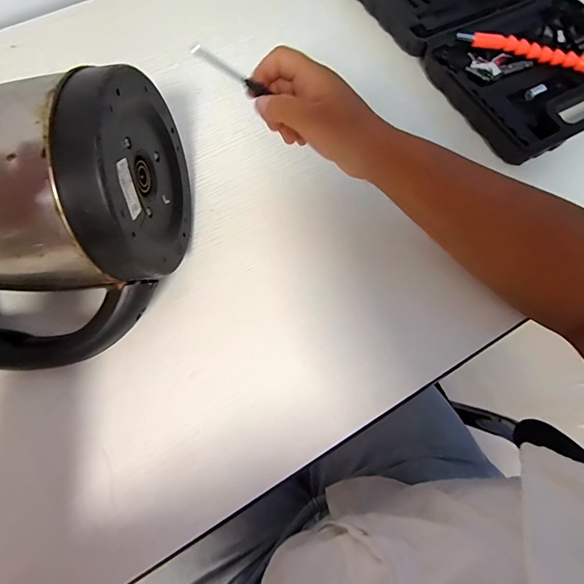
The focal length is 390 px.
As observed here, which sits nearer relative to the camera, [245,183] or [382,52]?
[245,183]

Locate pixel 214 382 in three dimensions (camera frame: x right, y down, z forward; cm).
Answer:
(-6.4, 7.0, 33.4)

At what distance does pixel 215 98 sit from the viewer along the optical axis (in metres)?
0.406

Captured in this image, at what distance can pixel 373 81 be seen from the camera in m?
0.457

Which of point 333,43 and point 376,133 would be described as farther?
point 333,43

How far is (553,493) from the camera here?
23.7 cm

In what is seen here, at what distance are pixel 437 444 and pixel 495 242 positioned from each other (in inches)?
10.78

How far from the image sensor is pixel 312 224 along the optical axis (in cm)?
36.0

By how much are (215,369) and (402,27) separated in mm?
412

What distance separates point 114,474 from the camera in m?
0.305

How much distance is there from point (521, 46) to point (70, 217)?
0.467 metres

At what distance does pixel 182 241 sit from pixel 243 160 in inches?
4.49

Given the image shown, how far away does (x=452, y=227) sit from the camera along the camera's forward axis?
0.962ft

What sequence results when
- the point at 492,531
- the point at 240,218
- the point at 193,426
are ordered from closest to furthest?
the point at 492,531 → the point at 193,426 → the point at 240,218

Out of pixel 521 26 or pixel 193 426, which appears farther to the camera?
pixel 521 26

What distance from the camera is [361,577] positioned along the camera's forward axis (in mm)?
249

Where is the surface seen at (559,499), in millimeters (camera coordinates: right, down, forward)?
(149, 112, 232)

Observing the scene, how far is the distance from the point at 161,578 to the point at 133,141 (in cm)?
43.1

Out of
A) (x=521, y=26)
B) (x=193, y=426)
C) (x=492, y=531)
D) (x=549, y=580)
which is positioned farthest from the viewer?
(x=521, y=26)

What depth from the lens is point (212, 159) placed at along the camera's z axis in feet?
1.261

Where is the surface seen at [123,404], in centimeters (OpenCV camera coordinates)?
(-13.2, 8.3, 31.7)

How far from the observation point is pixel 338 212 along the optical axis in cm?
35.7

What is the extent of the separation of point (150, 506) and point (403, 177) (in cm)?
30.2
